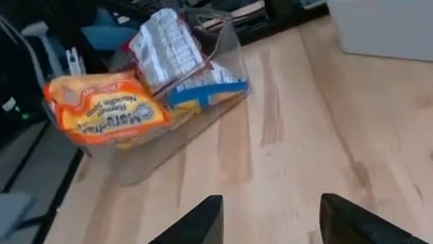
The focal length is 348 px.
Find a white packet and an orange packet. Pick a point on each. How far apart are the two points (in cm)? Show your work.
White packet: at (166, 42), depth ≈ 46.4 cm
Orange packet: at (108, 108), depth ≈ 41.5 cm
Difference in the image plane ≈ 11.1 cm
Depth difference = 46.4 − 41.5 = 4.9 cm
Straight-line distance = √(difference in the image plane² + depth difference²) = √(11.1² + 4.9²) = 12.1 cm
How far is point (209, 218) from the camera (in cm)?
8.7
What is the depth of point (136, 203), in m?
0.417
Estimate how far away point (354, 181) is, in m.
0.331
